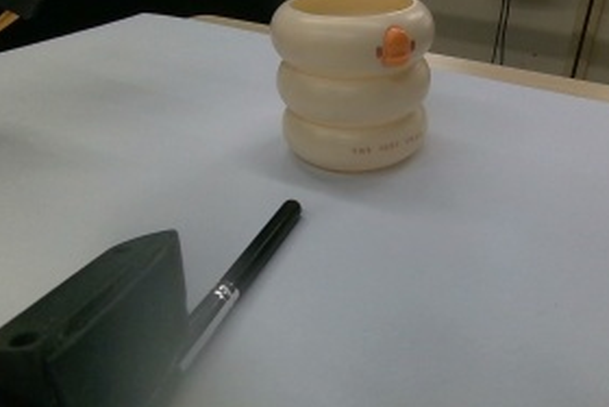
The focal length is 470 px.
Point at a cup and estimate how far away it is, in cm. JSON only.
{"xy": [353, 77], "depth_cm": 27.5}
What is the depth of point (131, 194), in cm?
29.7
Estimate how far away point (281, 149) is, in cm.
34.6
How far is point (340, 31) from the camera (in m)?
0.260
